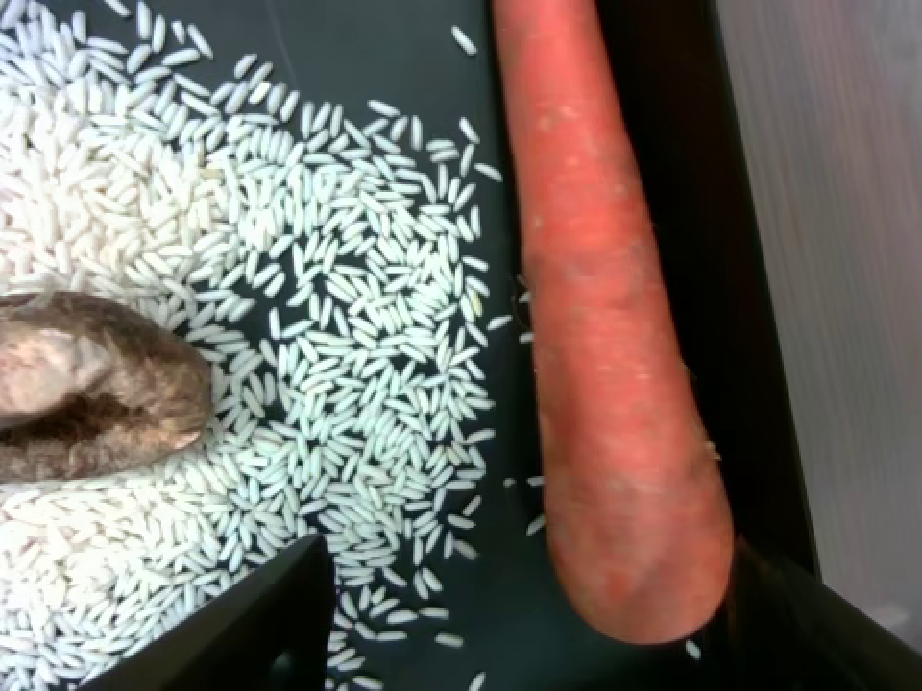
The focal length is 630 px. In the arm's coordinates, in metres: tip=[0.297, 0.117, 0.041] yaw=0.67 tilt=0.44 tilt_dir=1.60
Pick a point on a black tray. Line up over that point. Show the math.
Black tray: pixel (363, 77)
Going straight down, the gripper lands at: (471, 469)
Offset right in the image ~ -0.023 m
Offset up in the image ~ 0.085 m
Image right, in the arm's axes = (cos(yaw), sin(yaw)) = (cos(0.67), sin(0.67)) = (0.784, 0.621)
Image up, in the arm's axes = (-sin(yaw), cos(yaw)) = (-0.621, 0.784)
Move = offset right * image right + offset up * image up = -0.023 * (0.784, 0.621) + 0.085 * (-0.621, 0.784) = (-0.071, 0.052) m
Goal = tip + move = (0.297, 0.117) + (-0.071, 0.052) = (0.226, 0.169) m
Distance to move = sqrt((-0.071)**2 + 0.052**2) = 0.088 m
Already lined up (within 0.02 m)? 0.088 >= 0.02, so no
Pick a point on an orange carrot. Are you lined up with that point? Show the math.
Orange carrot: pixel (613, 327)
Going straight down, the gripper lands at: (471, 469)
Offset right in the image ~ 0.023 m
Offset up in the image ~ 0.035 m
Image right, in the arm's axes = (cos(yaw), sin(yaw)) = (cos(0.67), sin(0.67)) = (0.784, 0.621)
Image up, in the arm's axes = (-sin(yaw), cos(yaw)) = (-0.621, 0.784)
Move = offset right * image right + offset up * image up = 0.023 * (0.784, 0.621) + 0.035 * (-0.621, 0.784) = (-0.004, 0.042) m
Goal = tip + move = (0.297, 0.117) + (-0.004, 0.042) = (0.293, 0.159) m
Distance to move = sqrt((-0.004)**2 + 0.042**2) = 0.042 m
Lined up (within 0.02 m)? 0.042 >= 0.02, so no
